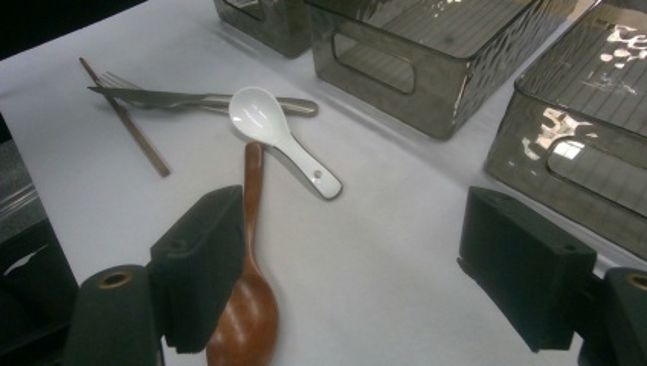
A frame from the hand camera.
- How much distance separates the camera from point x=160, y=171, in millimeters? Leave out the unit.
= 280
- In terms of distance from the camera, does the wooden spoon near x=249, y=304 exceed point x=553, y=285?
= yes
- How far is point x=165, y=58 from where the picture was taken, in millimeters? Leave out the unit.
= 386
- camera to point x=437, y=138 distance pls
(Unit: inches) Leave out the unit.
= 10.5
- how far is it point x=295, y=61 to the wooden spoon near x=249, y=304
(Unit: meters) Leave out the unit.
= 0.260
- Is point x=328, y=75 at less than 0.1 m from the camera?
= no
